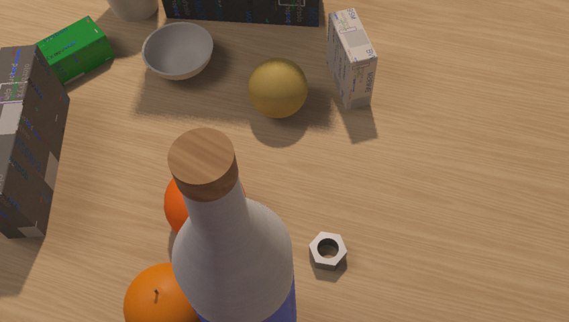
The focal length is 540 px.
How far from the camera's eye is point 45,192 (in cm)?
56.2

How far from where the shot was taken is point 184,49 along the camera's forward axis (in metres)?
0.677

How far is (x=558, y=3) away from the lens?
2.296 ft

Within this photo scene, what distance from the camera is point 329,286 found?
1.696ft

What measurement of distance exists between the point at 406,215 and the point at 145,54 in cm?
35.5

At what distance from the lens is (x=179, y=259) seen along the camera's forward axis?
32.1 cm

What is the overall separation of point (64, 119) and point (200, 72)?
168 mm

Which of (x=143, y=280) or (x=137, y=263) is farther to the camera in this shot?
(x=137, y=263)

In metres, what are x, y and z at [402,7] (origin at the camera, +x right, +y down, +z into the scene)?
(0.154, -0.200, 0.707)

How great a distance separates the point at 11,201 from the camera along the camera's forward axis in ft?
1.613

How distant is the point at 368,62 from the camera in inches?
22.11

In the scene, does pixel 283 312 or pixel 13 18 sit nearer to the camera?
pixel 283 312

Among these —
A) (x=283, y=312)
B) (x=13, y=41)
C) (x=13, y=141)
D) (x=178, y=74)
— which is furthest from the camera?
(x=13, y=41)

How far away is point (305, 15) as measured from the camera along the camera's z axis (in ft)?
2.224

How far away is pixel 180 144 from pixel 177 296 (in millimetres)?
242

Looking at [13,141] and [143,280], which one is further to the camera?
[13,141]

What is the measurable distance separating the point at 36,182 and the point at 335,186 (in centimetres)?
30.5

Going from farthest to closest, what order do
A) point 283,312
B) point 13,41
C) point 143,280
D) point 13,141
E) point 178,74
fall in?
point 13,41
point 178,74
point 13,141
point 143,280
point 283,312

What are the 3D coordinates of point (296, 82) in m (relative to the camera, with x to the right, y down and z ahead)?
(0.012, -0.083, 0.576)

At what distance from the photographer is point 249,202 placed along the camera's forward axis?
310 millimetres

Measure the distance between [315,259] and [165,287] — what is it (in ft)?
0.470

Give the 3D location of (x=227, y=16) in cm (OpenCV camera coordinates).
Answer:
(-7.3, -18.6, 69.6)

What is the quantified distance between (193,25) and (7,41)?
0.824 feet
